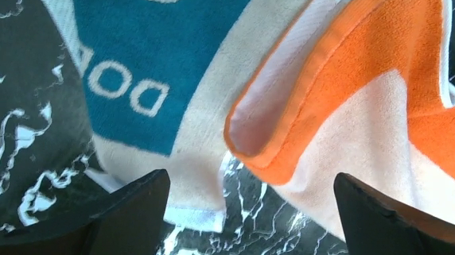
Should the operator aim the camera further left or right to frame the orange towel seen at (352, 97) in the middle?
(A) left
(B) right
(B)
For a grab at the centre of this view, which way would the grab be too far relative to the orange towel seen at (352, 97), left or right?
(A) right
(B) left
(B)
